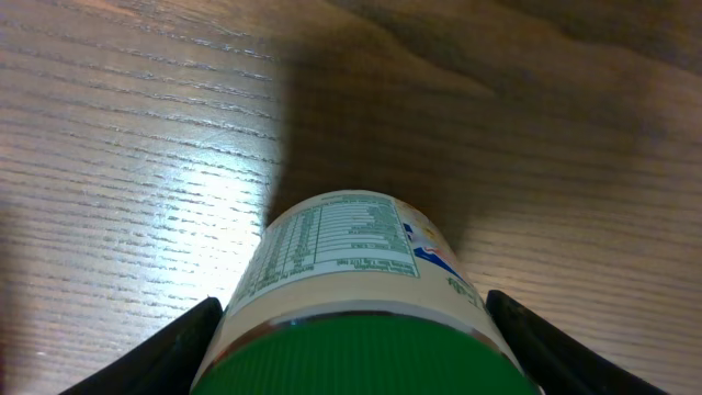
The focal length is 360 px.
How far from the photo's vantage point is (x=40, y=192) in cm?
11.1

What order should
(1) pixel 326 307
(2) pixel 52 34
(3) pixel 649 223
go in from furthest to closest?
(3) pixel 649 223
(2) pixel 52 34
(1) pixel 326 307

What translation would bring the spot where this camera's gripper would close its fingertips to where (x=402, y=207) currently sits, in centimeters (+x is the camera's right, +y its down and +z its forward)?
(1.7, -3.1, 1.3)

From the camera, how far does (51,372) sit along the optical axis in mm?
136

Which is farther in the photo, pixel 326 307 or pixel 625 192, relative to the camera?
pixel 625 192

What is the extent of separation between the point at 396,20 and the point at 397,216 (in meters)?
0.054

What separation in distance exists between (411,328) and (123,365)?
0.050 metres

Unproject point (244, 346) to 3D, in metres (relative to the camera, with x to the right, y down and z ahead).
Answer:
(-0.018, 0.026, 0.060)

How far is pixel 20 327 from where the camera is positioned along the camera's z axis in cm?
12.9

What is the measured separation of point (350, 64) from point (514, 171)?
2.39 inches

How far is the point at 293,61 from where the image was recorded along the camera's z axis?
0.327ft

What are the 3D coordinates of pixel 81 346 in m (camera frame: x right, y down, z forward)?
(-0.100, 0.056, 0.132)

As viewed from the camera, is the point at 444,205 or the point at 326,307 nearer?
the point at 326,307

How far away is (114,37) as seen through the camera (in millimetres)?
97

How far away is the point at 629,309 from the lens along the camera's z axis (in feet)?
0.429

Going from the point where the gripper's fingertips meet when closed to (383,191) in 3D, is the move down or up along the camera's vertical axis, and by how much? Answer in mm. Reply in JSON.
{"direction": "up", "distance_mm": 36}

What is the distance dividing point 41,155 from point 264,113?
0.070 metres

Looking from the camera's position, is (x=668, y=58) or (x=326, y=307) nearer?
(x=326, y=307)

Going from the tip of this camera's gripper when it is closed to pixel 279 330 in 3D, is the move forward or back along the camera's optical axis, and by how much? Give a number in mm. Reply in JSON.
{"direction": "back", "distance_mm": 35}

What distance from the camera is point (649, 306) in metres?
0.130

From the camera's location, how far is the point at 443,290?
71 millimetres

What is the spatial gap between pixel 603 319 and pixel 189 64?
0.548 ft

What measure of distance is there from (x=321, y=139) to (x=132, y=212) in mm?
66

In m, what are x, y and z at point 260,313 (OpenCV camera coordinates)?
(-0.016, 0.022, 0.065)

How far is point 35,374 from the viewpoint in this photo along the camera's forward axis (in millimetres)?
136

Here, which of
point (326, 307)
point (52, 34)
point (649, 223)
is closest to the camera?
point (326, 307)

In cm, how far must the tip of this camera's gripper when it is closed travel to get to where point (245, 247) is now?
4.5
